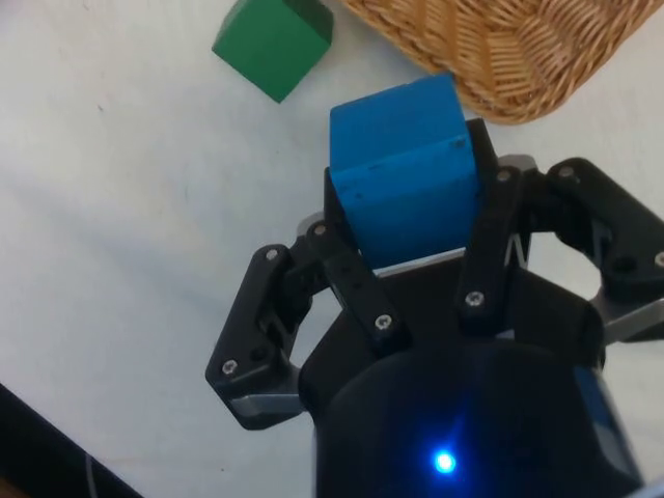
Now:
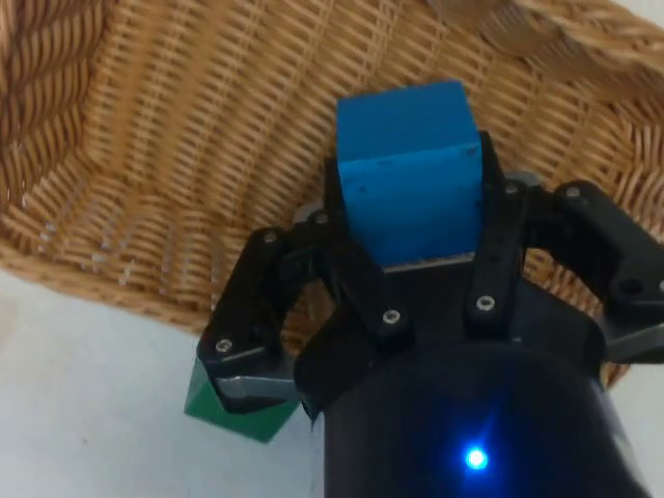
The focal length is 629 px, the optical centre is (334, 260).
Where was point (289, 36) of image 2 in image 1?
out of view
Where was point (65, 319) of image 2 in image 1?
out of view
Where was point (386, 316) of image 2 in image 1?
moved
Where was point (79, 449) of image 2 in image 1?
[93, 120]
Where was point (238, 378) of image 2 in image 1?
moved
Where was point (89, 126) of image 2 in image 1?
out of view
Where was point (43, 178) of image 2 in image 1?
out of view
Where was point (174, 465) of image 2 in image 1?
[179, 156]
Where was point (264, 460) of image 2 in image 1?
[262, 166]
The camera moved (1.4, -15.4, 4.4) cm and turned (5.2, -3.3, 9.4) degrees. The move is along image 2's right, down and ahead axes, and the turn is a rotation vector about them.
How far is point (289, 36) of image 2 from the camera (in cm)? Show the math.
Same point in image 1: out of view, so can't triangulate
Depth ≈ 26.0 cm
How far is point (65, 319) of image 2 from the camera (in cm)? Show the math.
Same point in image 1: out of view, so can't triangulate
Depth ≈ 35.3 cm
